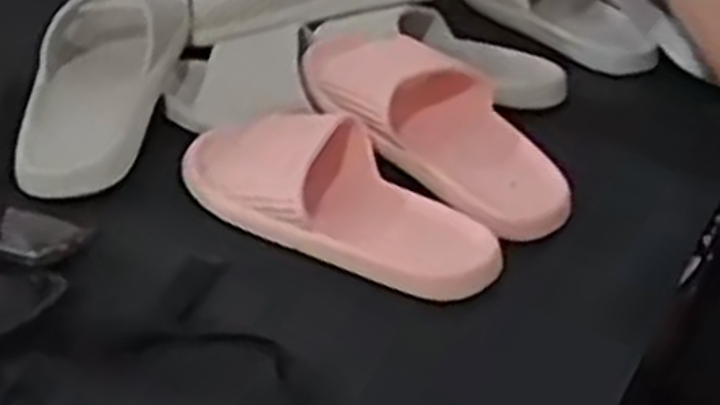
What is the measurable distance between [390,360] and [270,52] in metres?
0.341

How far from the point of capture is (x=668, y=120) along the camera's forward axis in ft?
3.455

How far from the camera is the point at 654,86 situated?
105.9 cm

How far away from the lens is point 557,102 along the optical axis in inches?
39.20

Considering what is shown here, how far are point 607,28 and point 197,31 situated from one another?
1.355ft

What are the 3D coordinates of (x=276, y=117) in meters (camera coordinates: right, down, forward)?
(-0.066, -0.067, 0.853)

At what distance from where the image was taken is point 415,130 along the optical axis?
0.814 meters

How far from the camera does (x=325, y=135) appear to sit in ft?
2.597

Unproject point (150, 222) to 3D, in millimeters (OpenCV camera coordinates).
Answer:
(-151, 15, 769)

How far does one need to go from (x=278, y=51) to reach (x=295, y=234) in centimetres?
22.1

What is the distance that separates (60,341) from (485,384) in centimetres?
26.0

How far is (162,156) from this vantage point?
0.857 m

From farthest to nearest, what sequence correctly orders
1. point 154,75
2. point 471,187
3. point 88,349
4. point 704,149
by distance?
point 704,149 > point 154,75 > point 471,187 > point 88,349

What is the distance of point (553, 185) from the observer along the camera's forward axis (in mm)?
823

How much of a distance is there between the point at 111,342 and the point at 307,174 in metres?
0.186

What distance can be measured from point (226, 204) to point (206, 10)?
256 mm

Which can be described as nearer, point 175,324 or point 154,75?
point 175,324

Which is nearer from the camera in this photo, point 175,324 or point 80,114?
point 175,324

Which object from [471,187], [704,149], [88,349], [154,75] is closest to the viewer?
[88,349]

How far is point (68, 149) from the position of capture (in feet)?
2.737

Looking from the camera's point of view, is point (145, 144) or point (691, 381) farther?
point (691, 381)

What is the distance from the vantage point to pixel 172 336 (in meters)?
0.651

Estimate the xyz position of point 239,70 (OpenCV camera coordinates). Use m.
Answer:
(-0.101, -0.110, 0.902)
